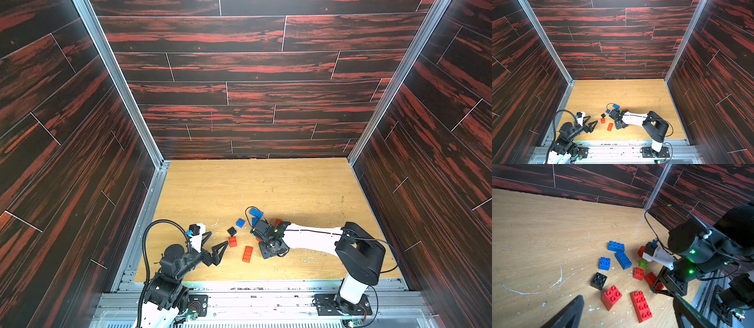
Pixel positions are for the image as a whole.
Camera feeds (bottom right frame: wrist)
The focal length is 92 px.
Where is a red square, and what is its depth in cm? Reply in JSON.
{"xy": [611, 296], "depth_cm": 20.6}
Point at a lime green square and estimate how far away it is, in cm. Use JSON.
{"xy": [643, 262], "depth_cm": 34.1}
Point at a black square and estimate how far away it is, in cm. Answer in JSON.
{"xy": [598, 280], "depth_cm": 23.7}
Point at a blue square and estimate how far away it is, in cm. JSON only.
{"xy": [604, 263], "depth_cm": 27.9}
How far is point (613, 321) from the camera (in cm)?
20.8
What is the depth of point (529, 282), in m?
0.198
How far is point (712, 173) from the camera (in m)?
0.555
